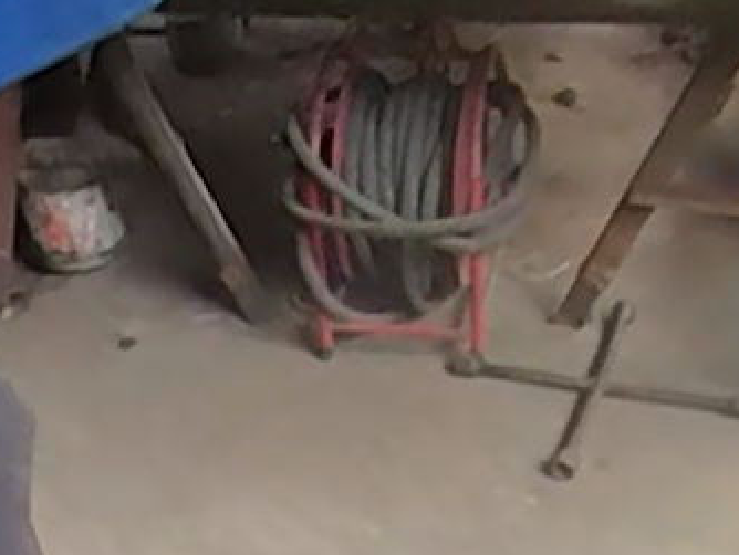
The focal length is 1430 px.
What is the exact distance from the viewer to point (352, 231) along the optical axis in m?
1.747

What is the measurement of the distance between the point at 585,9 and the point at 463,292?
1.499ft

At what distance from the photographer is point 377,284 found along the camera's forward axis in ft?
5.999

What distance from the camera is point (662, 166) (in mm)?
1725

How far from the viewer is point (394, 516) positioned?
5.174 feet

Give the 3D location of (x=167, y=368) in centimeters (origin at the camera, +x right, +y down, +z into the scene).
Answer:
(-26.1, 11.7, 182.6)

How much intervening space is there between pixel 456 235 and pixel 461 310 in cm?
15.0

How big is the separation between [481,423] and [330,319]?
0.764 feet

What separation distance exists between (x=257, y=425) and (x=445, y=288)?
0.980 feet

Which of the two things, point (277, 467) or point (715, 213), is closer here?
point (277, 467)

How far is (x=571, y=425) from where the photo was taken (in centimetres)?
166.6

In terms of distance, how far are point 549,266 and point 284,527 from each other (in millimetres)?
557

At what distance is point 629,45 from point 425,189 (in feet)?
2.909

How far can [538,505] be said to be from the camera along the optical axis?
1.577 m

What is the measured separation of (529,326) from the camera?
187.7 centimetres

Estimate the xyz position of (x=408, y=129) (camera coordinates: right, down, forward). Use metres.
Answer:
(0.047, -0.181, 1.766)

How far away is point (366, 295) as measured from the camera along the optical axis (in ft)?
6.098

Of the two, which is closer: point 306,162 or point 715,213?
point 306,162

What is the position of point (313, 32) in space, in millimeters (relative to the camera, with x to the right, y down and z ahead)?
(-101, -434, 2556)

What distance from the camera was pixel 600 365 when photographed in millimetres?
1760
